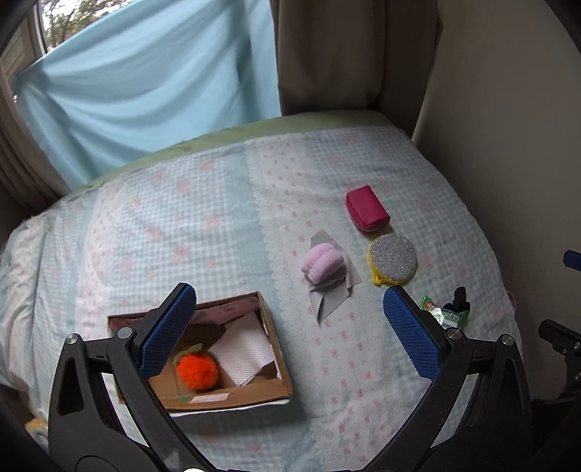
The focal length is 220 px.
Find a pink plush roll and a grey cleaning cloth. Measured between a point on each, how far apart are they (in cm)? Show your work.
Pink plush roll: at (323, 259), depth ≈ 39.2 cm
Grey cleaning cloth: at (325, 295), depth ≈ 40.5 cm
Difference across the image ≈ 7.3 cm
Depth difference = 40.5 - 39.2 = 1.3 cm
Distance = √(difference across the image² + depth difference²) = √(7.3² + 1.3²) = 7.4 cm
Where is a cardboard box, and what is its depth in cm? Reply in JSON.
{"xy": [271, 386], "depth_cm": 27.6}
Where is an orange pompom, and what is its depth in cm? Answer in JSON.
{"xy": [196, 369], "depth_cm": 28.9}
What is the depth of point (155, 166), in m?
0.62
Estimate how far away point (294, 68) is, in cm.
59.9
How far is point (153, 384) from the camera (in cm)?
29.8
